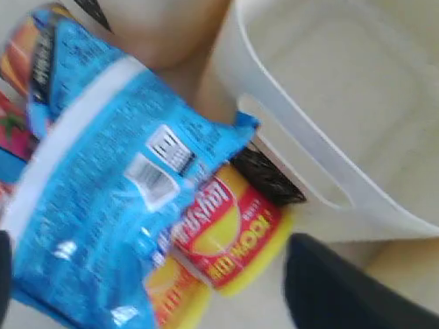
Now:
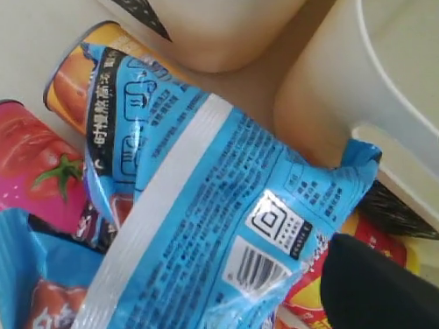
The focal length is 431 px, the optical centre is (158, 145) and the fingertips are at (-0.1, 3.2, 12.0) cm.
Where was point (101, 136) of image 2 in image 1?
[42, 76]
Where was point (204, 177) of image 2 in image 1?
[118, 106]
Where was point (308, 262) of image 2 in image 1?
[191, 181]
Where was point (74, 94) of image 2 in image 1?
[22, 60]
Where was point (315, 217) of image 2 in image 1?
[199, 150]
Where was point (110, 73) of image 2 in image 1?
[53, 29]
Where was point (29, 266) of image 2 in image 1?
out of view
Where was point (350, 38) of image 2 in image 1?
[234, 27]
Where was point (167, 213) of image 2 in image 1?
[87, 125]
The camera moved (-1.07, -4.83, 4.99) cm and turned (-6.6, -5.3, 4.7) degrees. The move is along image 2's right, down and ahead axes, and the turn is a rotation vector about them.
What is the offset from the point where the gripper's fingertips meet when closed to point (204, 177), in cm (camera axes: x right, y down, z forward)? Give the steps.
In image 1: (118, 106)
Lens distortion: small
Corrected for the turn = (118, 106) rotated by (6.6, 5.3, -4.7) degrees = (152, 57)
Parallax in y = 57 - 177 = -120 px
Pixels from centre = 57 - 145 = -88 px
Depth = (focal length · move down - pixels from centre · move ahead) / parallax = (431 · (-4.83) - (-88) · 4.99) / (-120) = (-2081.73 - (-439.12)) / (-120) = -1642.61 / (-120) = 13.7 cm
Right of the camera = (x - centre x) · depth / focal length = (204 - 158) · 13.7 / 431 = 1.5 cm
Down from the camera = (y - centre y) · depth / focal length = (177 - 145) · 13.7 / 431 = 1.0 cm
From the fingertips = (right, down, depth) - fingertips = (1.5, 1.0, 13.7) - (-0.1, 3.2, 12.0) = (1.6, -2.2, 1.7) cm
Between the fingers? no
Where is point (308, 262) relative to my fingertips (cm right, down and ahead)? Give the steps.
In image 1: (191, 181)
Lens distortion: small
Corrected for the turn = (191, 181) rotated by (6.6, 5.3, -4.7) degrees = (232, 127)
Parallax in y = 127 - 262 = -135 px
Pixels from centre = 127 - 145 = -18 px
Depth = (focal length · move down - pixels from centre · move ahead) / parallax = (431 · (-4.83) - (-18) · 4.99) / (-135) = (-2081.73 - (-89.82)) / (-135) = -1991.91 / (-135) = 14.8 cm
Right of the camera = (x - centre x) · depth / focal length = (308 - 158) · 14.8 / 431 = 5.2 cm
Down from the camera = (y - centre y) · depth / focal length = (262 - 145) · 14.8 / 431 = 4.0 cm
From the fingertips = (right, down, depth) - fingertips = (5.2, 4.0, 14.8) - (-0.1, 3.2, 12.0) = (5.3, 0.8, 2.8) cm
Between the fingers? no
